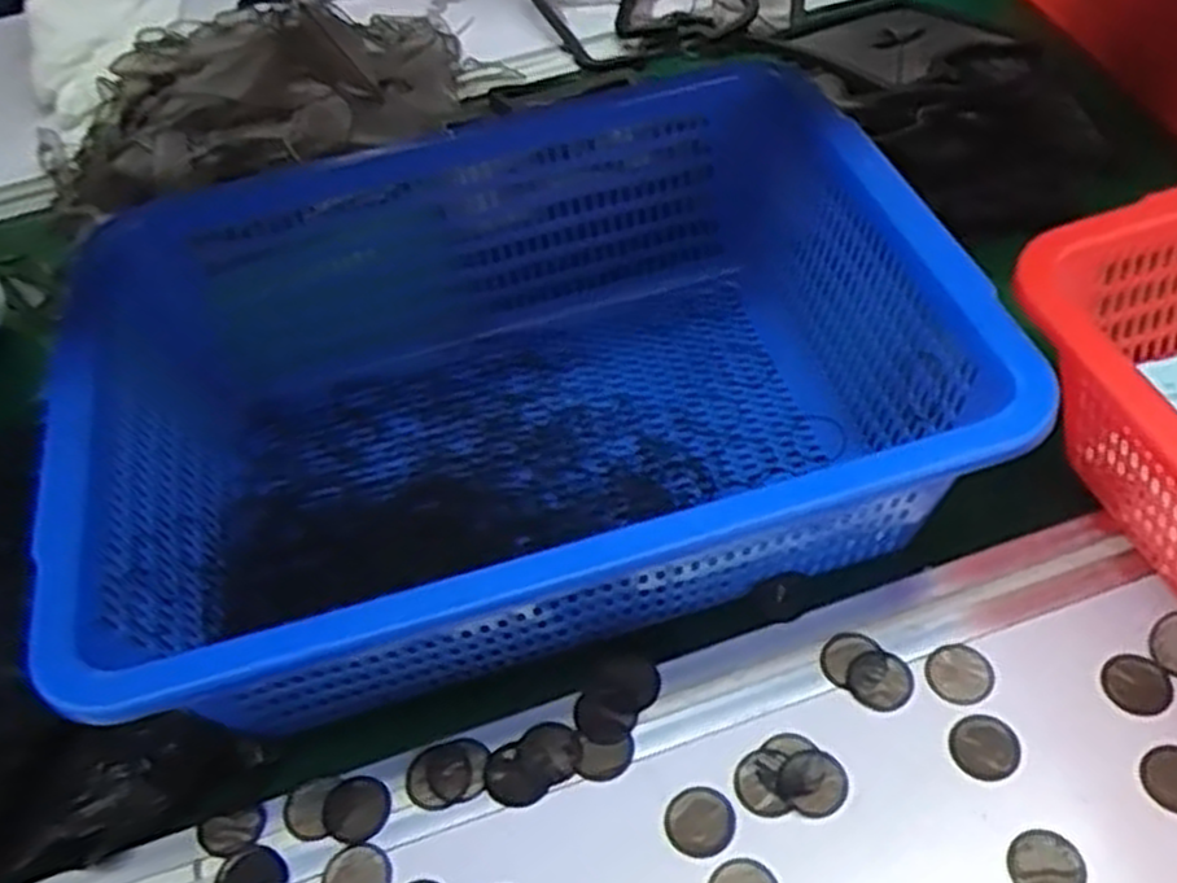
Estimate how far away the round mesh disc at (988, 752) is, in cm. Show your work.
Edges: (948, 748), (1021, 748)
True size ≈ 3.0 cm
Size in the image = 1021 − 948 = 73 px
Focal length ≈ 1020 px
Depth = focal length × true size / size in the image = 1020 × 3.0 / 73 = 41.9 cm
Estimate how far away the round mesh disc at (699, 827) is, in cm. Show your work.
Edges: (663, 822), (736, 822)
True size ≈ 2.9 cm
Size in the image = 736 − 663 = 73 px
Depth = focal length × true size / size in the image = 1020 × 2.9 / 73 = 40.5 cm
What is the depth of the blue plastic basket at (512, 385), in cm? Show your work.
Edges: (29, 652), (1046, 358)
True size ≈ 51.0 cm
Size in the image = √((1046 − 29)² + (652 − 358)²) = 1059 px
Depth = focal length × true size / size in the image = 1020 × 51.0 / 1059 = 49.1 cm
